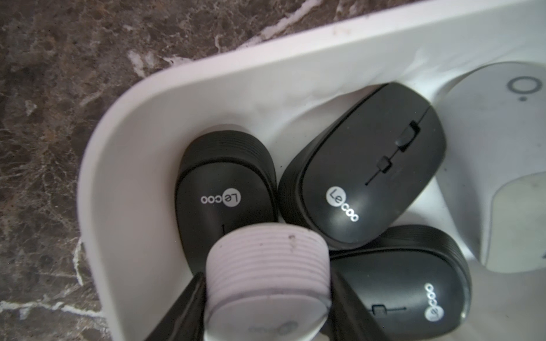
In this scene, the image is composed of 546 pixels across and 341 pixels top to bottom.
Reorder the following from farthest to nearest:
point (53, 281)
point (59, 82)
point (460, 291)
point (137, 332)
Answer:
point (53, 281) > point (59, 82) > point (460, 291) > point (137, 332)

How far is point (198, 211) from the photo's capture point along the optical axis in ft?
0.326

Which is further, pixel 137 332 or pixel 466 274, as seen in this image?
pixel 466 274

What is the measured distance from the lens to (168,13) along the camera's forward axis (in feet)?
0.386

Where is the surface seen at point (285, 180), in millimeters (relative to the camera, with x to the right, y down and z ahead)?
(7, 5, 109)

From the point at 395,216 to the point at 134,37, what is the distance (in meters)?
0.180

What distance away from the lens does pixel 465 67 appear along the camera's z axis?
106mm

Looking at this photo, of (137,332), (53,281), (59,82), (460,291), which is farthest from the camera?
(53,281)

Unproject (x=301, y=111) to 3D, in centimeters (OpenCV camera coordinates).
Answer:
(1.7, -3.3, 11.7)

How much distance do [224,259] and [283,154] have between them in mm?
69

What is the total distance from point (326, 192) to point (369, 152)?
2.8 cm

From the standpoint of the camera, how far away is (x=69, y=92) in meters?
0.127

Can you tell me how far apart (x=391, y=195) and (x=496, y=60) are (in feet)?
0.279

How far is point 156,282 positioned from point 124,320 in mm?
17

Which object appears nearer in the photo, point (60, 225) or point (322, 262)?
point (322, 262)

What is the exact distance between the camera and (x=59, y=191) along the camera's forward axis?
13.7 cm

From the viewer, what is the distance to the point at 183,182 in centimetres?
10.0

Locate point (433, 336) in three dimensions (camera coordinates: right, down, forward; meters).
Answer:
(0.085, 0.082, 0.106)

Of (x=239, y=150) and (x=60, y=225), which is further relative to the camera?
(x=60, y=225)

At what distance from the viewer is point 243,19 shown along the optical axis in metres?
0.117

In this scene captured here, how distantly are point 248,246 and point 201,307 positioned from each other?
0.091ft

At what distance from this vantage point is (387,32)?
5.7cm

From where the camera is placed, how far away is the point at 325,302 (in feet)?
0.252
